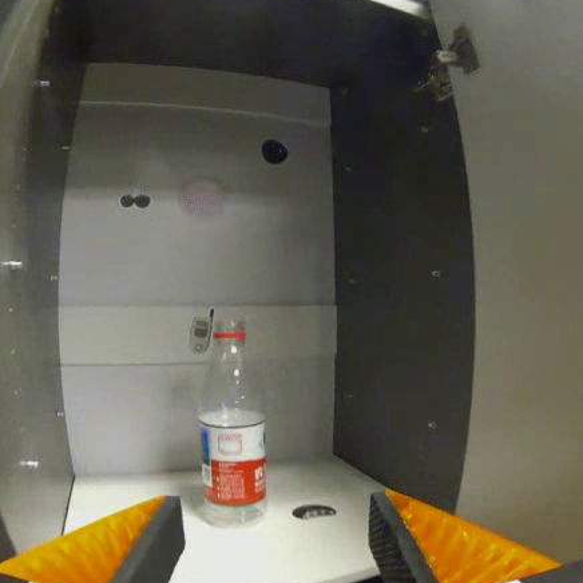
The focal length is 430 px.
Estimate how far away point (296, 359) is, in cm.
55.1
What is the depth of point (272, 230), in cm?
54.5
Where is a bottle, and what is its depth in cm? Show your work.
Position in the image: (233, 403)
Opposite edges: (198, 422), (265, 422)
Apparent size = 265 - 198 = 67 px
True size ≈ 6.2 cm
Depth = focal length × true size / apparent size = 430 × 6.2 / 67 = 39.8 cm
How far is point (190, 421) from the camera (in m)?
0.509
